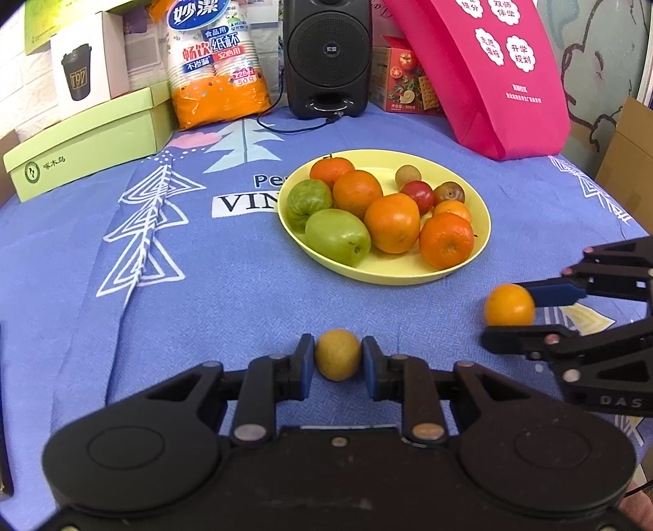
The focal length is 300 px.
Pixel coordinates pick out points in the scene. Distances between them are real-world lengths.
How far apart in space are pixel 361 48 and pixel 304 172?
0.237 meters

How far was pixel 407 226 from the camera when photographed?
7.98 inches

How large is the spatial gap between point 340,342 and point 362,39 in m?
0.406

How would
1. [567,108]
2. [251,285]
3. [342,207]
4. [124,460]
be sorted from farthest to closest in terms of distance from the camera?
[567,108] → [342,207] → [251,285] → [124,460]

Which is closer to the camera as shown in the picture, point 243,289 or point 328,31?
point 243,289

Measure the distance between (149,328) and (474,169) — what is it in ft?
1.221

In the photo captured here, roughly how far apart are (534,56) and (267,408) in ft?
2.075

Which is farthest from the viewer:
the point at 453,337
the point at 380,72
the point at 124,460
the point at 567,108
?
the point at 567,108

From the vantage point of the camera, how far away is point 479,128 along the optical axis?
34.2 centimetres

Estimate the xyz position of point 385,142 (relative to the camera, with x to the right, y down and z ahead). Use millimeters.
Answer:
(61, -161, 360)

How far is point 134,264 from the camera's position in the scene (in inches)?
7.80

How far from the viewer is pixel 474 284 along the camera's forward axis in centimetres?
20.5

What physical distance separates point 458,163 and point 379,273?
220 mm

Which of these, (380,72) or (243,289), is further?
(380,72)

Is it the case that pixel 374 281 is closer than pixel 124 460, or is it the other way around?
pixel 124 460

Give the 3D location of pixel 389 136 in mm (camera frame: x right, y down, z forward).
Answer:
(69, -176, 372)

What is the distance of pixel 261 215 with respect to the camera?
244 millimetres

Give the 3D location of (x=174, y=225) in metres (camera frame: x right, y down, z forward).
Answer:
(-0.138, -0.037, 0.231)

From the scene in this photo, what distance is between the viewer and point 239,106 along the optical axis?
384 millimetres

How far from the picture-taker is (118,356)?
0.144m

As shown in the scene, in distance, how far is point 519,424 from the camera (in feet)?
0.177

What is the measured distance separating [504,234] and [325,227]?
17.0 centimetres

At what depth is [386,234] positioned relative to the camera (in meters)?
0.204
